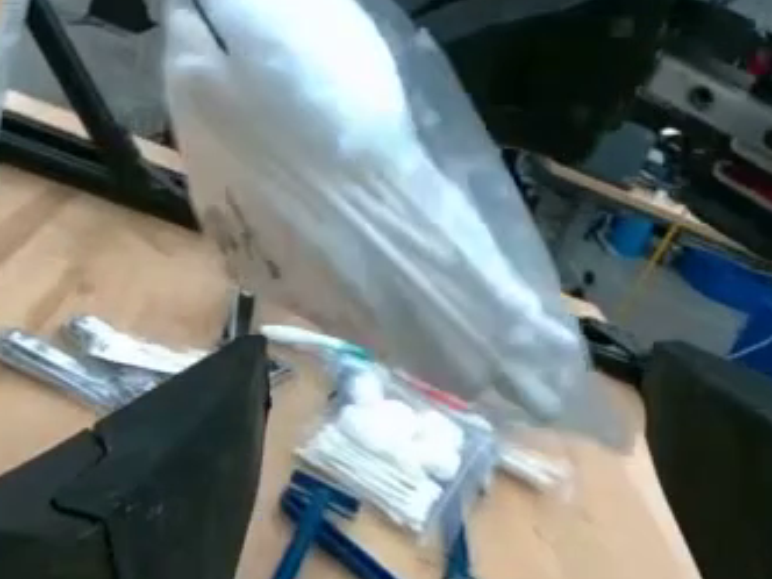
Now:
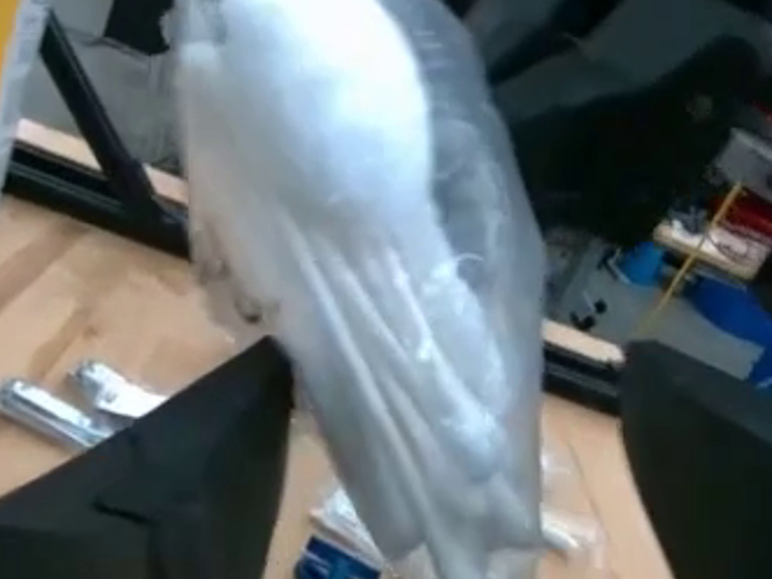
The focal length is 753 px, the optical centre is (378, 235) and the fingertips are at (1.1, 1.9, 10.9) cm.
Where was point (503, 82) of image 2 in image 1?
[446, 5]
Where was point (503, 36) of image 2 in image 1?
out of view
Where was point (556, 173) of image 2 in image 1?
[499, 90]
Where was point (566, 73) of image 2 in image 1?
out of view
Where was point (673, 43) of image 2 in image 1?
out of view
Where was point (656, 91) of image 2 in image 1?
[581, 13]
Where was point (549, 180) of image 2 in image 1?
[493, 97]
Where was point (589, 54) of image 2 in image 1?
out of view
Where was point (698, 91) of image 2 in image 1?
[620, 13]
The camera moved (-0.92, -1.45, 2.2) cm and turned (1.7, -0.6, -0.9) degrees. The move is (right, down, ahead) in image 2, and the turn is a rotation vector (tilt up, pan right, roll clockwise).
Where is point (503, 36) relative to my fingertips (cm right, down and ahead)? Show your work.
Same point in image 1: out of view, so can't triangulate
Depth by eye ~ 15.7 cm
Right of the camera = (x - centre x) * depth / focal length = (503 - 378) * 15.7 / 753 = 2.6 cm
Down from the camera = (y - centre y) * depth / focal length = (36 - 235) * 15.7 / 753 = -4.1 cm
Offset = (right, down, depth) - fingertips = (2.6, -4.1, 15.7) - (1.1, 1.9, 10.9) = (1.5, -6.0, 4.8) cm
Between the fingers? no
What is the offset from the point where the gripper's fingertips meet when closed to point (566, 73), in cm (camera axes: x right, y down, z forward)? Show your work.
Same point in image 1: out of view, so can't triangulate
Depth by eye ~ 15.0 cm
Right of the camera = (x - centre x) * depth / focal length = (566 - 378) * 15.0 / 753 = 3.7 cm
Down from the camera = (y - centre y) * depth / focal length = (73 - 235) * 15.0 / 753 = -3.2 cm
Offset = (right, down, depth) - fingertips = (3.7, -3.2, 15.0) - (1.1, 1.9, 10.9) = (2.6, -5.1, 4.1) cm
Between the fingers? no
